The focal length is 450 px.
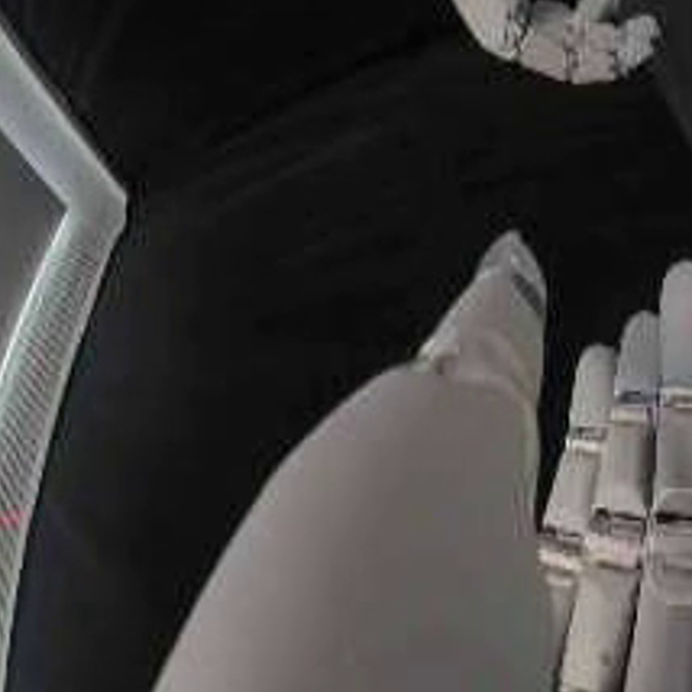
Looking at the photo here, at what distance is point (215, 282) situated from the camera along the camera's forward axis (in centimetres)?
119.7

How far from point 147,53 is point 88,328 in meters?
0.730

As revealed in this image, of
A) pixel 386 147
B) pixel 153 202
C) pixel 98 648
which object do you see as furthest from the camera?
pixel 153 202

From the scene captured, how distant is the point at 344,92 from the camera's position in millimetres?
1439

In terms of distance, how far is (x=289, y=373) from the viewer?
3.012 ft

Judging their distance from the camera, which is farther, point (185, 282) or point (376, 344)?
point (185, 282)

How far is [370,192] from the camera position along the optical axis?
109.8cm

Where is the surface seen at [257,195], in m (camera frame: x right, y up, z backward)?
(-0.270, 0.355, -1.323)

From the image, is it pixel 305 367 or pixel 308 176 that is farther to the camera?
pixel 308 176

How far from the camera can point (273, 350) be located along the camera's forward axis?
969 mm

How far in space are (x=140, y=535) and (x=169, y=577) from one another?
0.133m

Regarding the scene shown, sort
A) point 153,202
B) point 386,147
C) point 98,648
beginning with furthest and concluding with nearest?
1. point 153,202
2. point 386,147
3. point 98,648

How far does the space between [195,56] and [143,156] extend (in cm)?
39.7

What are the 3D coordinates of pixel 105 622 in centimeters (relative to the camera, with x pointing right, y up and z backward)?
(-55.1, -43.9, -84.0)

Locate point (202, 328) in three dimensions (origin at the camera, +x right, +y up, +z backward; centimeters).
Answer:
(-36.3, 4.3, -112.6)

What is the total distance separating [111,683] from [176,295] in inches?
31.69

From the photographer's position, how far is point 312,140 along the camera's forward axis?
4.435ft

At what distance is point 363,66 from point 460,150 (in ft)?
1.973

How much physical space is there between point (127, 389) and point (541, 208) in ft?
3.521

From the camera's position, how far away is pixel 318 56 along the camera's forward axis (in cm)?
142.7

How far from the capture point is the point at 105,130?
153.5cm

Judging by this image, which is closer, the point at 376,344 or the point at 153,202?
the point at 376,344

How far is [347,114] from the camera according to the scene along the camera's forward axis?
1.350 m
